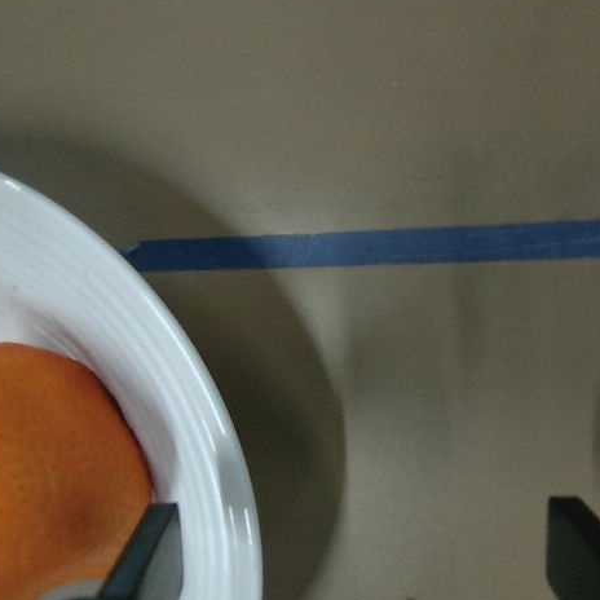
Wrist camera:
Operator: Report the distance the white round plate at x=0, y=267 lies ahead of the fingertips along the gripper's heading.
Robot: 1.6 centimetres
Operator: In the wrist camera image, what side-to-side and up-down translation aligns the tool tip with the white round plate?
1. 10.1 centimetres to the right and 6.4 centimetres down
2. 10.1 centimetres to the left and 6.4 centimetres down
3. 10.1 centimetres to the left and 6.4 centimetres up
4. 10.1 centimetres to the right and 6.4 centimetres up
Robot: 3
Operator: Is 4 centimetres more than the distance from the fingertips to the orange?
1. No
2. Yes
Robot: 1
